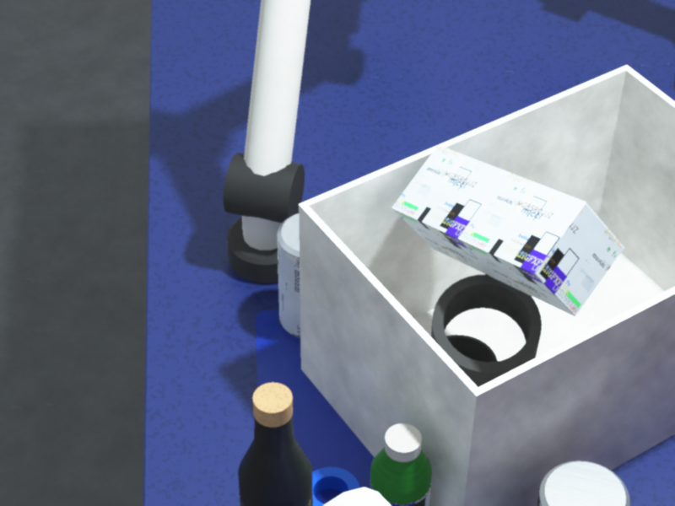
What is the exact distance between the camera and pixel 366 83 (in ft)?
5.722

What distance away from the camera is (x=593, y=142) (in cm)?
144.6

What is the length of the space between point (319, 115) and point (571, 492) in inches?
26.47

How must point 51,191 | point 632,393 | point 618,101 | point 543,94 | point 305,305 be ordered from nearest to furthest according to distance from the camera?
point 632,393 < point 305,305 < point 618,101 < point 543,94 < point 51,191

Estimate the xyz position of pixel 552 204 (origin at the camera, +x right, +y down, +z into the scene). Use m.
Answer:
(0.176, -0.040, 1.169)

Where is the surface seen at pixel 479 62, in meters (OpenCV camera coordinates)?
(0.177, -0.236, 1.775)

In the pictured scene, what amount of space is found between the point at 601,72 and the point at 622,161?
32.8 centimetres

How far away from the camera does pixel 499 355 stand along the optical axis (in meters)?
1.422

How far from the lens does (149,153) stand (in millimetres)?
1648

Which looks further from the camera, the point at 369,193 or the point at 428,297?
the point at 428,297

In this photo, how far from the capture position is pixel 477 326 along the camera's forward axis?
145.0cm

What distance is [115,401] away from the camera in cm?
233.8

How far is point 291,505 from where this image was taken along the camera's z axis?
113.8cm

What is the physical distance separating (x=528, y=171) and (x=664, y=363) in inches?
10.20

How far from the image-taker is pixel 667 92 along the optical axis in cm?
173.6

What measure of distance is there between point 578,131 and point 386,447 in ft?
1.388

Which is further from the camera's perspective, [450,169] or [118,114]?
[118,114]
